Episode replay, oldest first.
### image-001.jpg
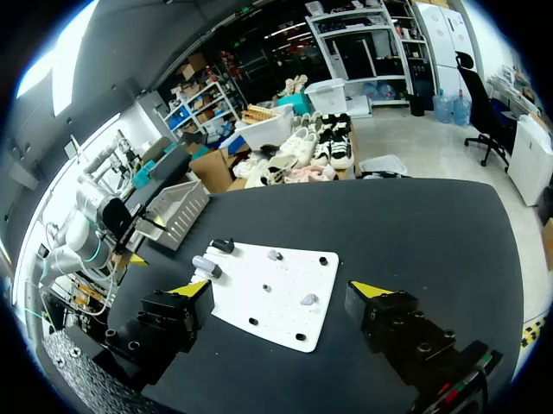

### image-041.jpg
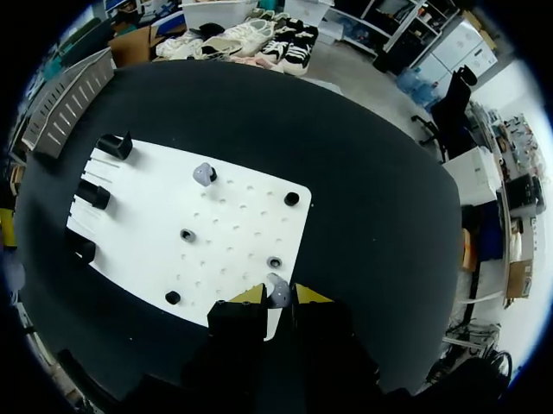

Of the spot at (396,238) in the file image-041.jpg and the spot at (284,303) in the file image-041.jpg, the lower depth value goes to the spot at (284,303) in the file image-041.jpg.
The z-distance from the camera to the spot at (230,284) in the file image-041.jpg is 15.0 centimetres.
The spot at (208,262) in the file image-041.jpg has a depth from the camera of 15.0 centimetres.
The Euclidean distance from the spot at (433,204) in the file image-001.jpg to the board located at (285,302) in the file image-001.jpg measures 31.8 centimetres.
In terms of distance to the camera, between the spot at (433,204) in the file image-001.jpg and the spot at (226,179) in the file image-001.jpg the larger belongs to the spot at (226,179) in the file image-001.jpg.
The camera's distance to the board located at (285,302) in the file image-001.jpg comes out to 25.5 centimetres.
